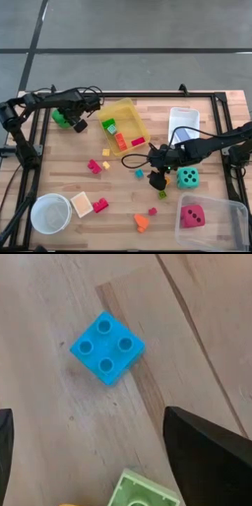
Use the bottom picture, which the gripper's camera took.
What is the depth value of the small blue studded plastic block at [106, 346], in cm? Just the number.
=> 18.6
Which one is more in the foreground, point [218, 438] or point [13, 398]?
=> point [218, 438]
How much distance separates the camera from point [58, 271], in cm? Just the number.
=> 21.6
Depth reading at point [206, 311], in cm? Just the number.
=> 20.6
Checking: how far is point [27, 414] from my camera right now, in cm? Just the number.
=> 20.5
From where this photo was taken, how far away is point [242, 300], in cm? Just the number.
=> 20.5
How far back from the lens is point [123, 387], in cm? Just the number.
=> 20.3
